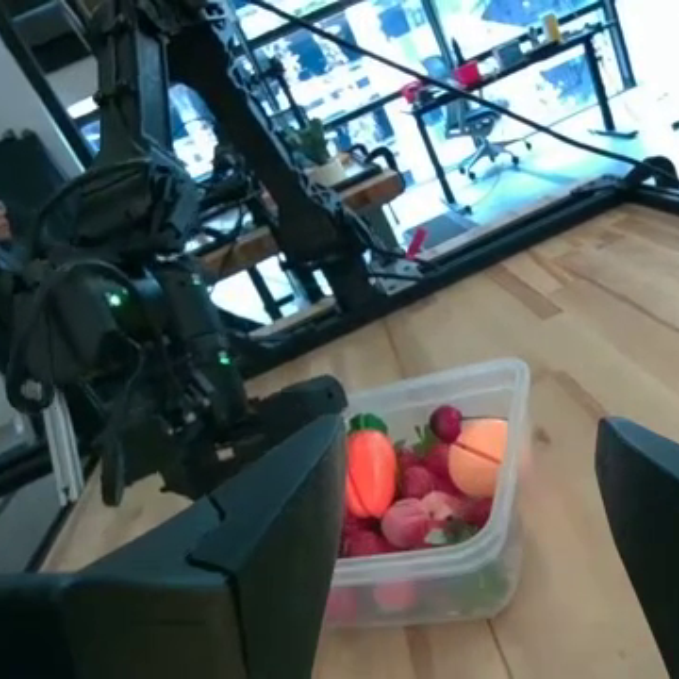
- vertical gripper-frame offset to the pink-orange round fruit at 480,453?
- down 141 mm
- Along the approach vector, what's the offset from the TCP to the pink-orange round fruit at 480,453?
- 230 mm
